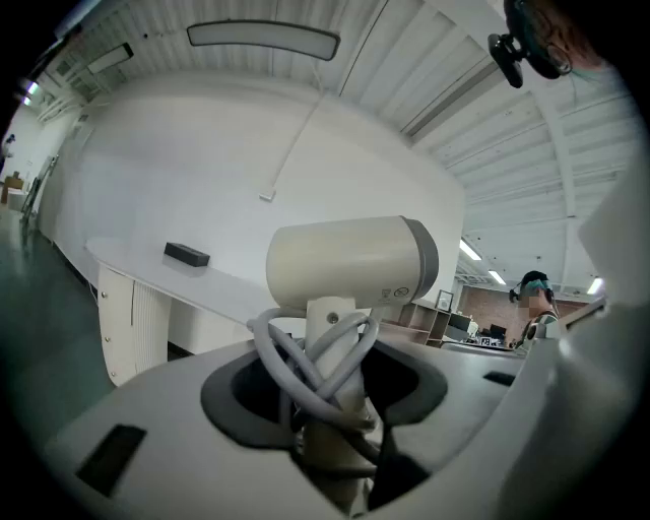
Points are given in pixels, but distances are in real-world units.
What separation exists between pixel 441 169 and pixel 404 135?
589 mm

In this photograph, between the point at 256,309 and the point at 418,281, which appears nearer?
the point at 418,281

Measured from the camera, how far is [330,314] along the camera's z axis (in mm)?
101

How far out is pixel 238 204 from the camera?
875 millimetres

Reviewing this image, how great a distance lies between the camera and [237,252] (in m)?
0.882

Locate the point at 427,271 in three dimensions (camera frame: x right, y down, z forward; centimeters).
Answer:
(7.7, 0.9, 10.2)

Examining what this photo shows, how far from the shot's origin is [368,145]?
43.68 inches

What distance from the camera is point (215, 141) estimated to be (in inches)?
31.85

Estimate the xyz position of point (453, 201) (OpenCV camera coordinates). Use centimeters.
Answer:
(150.8, -68.4, 141.5)

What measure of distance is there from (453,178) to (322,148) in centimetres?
168.4

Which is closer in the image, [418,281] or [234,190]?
[418,281]

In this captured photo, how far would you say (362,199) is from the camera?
3.578ft

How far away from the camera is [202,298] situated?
17.31 inches

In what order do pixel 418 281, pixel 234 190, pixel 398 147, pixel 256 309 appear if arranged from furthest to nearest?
1. pixel 398 147
2. pixel 234 190
3. pixel 256 309
4. pixel 418 281

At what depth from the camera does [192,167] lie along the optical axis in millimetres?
777

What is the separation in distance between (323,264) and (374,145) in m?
1.499

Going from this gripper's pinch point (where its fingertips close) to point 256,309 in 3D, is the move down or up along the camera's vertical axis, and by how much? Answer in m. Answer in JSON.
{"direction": "down", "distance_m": 0.141}

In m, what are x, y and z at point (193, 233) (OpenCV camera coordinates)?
(-0.840, -0.174, 0.804)

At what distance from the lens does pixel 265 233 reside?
0.924 meters

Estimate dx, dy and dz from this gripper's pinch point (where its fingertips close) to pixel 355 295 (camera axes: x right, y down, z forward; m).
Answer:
(0.015, -0.028, -0.001)

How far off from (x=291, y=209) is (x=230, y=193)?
16.78 inches

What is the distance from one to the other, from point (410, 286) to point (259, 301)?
68.9cm

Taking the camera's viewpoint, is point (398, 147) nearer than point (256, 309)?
No

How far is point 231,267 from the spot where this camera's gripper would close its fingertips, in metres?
0.965

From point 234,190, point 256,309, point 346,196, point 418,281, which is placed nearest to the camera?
point 418,281

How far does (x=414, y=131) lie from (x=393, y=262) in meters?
1.942

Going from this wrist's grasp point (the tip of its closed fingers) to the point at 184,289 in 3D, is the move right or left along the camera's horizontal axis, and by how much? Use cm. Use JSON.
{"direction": "left", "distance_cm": 49.2}
